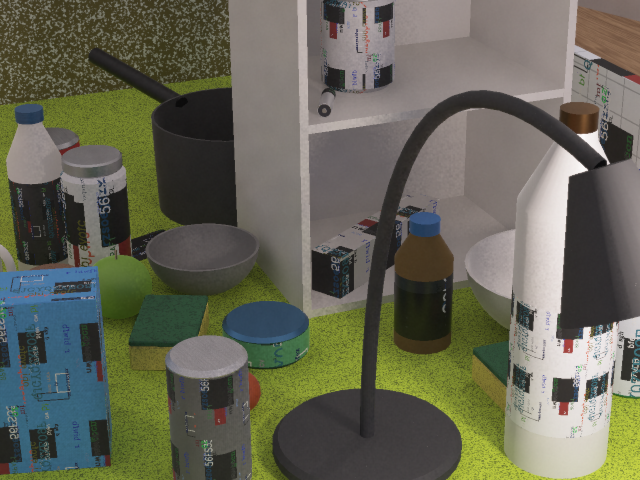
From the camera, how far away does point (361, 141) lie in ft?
5.18

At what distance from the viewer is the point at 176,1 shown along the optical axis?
206.2cm

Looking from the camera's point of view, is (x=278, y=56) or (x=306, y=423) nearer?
(x=306, y=423)

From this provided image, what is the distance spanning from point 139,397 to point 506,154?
1.761ft

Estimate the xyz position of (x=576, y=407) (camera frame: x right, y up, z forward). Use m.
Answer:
(0.209, -0.136, 1.097)

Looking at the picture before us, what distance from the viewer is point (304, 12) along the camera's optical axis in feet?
4.12

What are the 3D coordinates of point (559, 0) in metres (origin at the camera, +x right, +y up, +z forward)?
(0.245, 0.245, 1.378)

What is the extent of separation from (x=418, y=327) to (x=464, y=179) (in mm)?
389

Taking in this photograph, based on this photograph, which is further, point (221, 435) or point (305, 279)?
point (305, 279)

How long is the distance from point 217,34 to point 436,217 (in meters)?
0.91

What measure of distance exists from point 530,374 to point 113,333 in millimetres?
466

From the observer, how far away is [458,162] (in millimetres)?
1640

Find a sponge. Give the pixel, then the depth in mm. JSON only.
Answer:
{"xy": [165, 328], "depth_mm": 1304}

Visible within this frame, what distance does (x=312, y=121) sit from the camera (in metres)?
1.31

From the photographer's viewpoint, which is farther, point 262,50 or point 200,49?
point 200,49

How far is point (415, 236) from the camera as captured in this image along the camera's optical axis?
50.70 inches

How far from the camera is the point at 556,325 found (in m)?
1.07

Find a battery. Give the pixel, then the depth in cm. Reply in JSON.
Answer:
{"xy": [326, 102], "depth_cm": 132.2}

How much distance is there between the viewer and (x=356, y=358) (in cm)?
131.4
